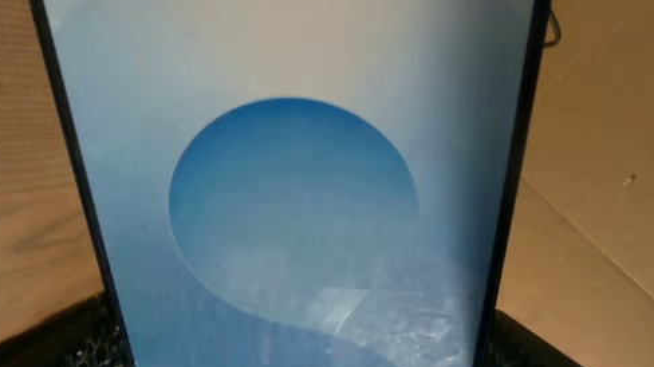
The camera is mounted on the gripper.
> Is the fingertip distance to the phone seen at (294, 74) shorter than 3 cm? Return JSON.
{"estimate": false}
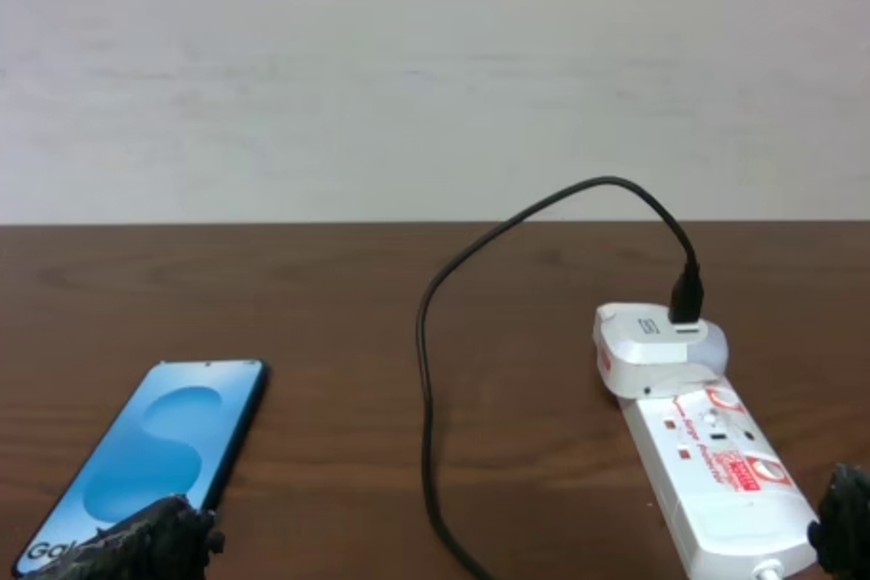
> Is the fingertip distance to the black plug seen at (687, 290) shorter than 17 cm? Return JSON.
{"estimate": false}
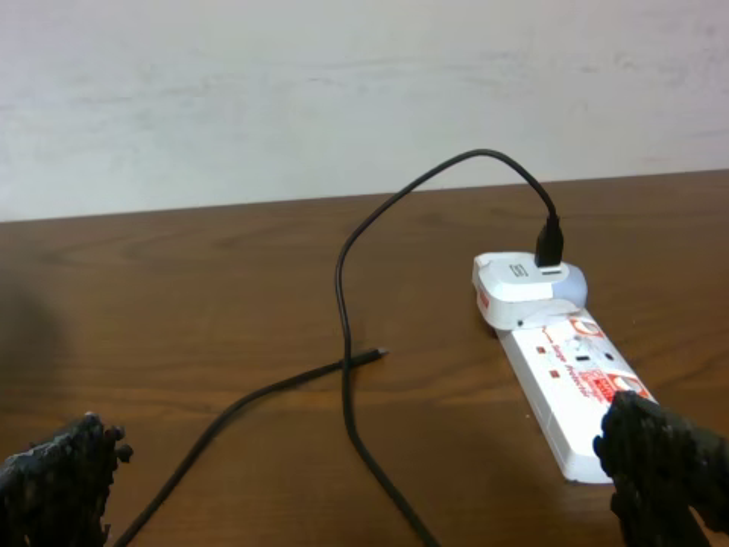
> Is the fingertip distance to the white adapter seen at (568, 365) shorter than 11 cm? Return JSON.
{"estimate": false}
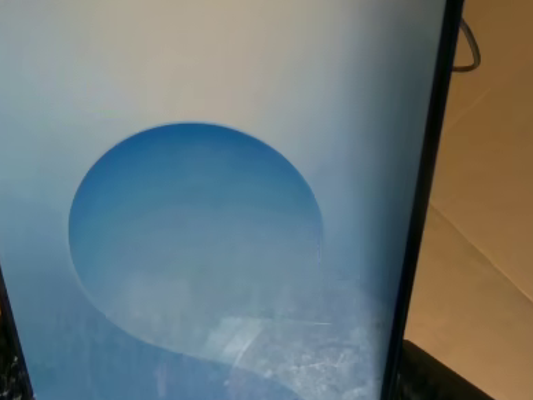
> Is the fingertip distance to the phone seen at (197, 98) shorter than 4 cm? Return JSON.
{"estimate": false}
